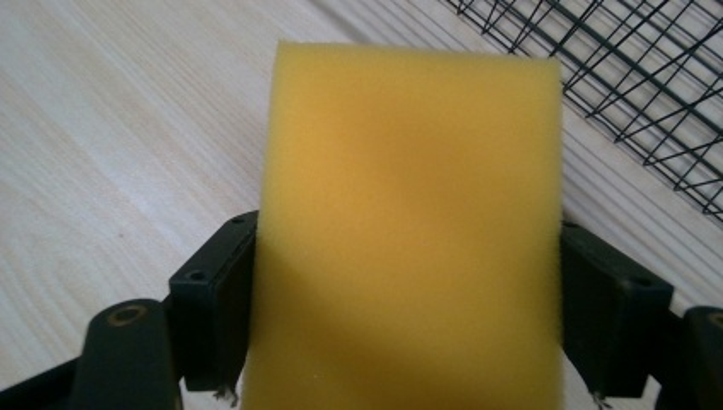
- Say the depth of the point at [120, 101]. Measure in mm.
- 153 mm
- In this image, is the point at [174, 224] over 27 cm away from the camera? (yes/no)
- no
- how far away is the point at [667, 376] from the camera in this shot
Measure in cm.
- 6.2 cm
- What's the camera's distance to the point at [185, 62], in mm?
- 154 mm
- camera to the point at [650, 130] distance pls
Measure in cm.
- 14.0 cm
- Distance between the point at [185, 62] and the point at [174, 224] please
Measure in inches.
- 2.7 in
